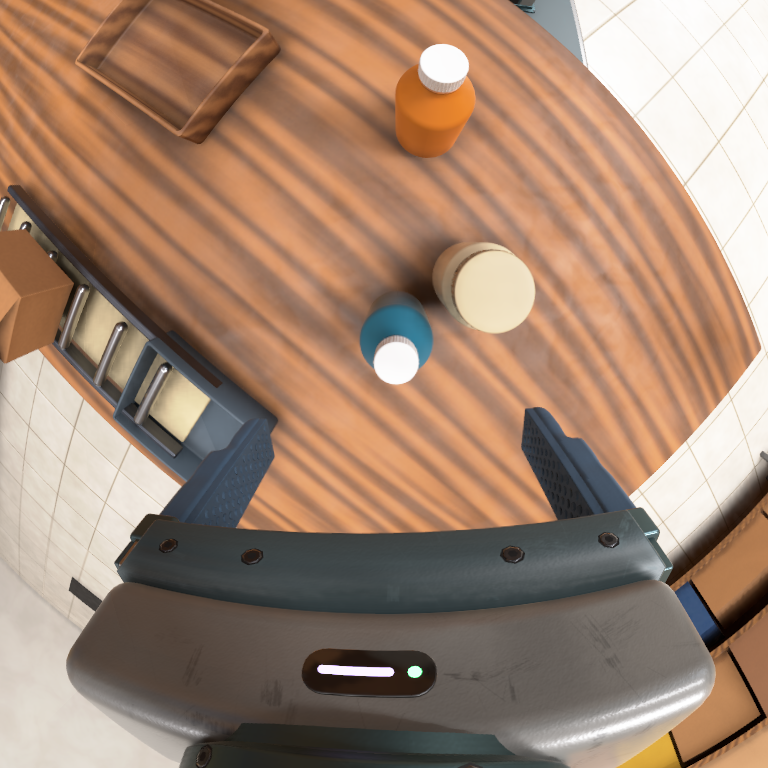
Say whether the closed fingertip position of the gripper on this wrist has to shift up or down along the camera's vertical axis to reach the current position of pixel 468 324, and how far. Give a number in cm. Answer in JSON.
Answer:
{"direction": "up", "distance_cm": 6.7}

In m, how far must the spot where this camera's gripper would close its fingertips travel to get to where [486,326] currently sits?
0.13

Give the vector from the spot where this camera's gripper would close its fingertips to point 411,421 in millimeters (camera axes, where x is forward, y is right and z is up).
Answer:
(241, 24, -18)

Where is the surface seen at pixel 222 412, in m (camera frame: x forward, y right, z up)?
(0.404, -0.182, -0.032)

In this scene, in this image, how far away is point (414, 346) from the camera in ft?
0.79

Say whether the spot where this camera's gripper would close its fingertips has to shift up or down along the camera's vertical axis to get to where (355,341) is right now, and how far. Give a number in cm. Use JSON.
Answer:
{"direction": "up", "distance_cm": 6.4}

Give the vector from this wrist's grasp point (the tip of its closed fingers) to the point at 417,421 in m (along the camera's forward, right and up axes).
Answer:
(0.241, 0.031, -0.018)

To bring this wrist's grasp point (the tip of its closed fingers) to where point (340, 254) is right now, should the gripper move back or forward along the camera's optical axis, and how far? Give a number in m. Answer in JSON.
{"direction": "forward", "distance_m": 0.182}

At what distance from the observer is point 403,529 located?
45.9 cm

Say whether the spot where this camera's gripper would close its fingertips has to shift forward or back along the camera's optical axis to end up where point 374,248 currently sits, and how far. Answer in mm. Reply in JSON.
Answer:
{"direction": "forward", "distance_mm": 179}

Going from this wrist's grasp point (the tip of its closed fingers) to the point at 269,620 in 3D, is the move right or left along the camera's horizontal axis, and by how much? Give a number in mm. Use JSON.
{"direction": "left", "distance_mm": 24}

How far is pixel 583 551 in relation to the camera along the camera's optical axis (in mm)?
62

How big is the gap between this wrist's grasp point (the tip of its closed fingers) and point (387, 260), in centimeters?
22.8

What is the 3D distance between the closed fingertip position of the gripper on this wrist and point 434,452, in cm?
26.5

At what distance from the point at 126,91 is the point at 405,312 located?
38.3cm

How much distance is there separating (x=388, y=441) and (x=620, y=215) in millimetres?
349

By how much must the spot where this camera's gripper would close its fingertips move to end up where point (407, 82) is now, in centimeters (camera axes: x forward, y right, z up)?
(3.2, 1.0, 21.7)

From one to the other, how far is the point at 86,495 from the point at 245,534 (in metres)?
2.15

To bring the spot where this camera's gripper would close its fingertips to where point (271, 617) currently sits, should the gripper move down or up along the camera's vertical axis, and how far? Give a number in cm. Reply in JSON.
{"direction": "down", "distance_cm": 1.7}

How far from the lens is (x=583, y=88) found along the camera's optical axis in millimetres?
267
